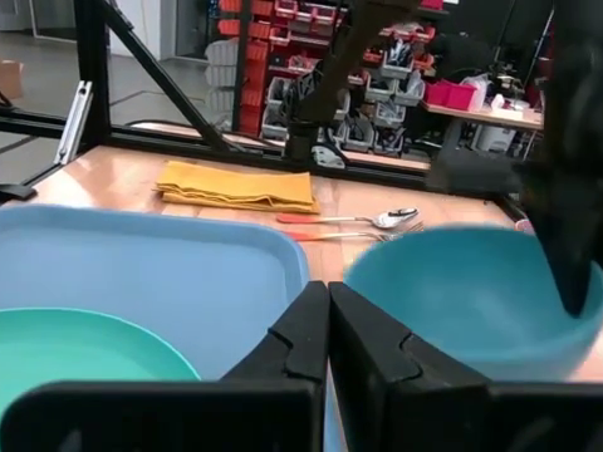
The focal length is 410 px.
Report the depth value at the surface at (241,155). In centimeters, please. 70.1 cm.
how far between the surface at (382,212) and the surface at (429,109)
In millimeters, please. 1658 mm.
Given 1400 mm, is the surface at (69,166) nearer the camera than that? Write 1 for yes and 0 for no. 1
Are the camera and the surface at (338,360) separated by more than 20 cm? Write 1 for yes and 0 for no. 0
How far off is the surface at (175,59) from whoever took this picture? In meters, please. 4.616 m.
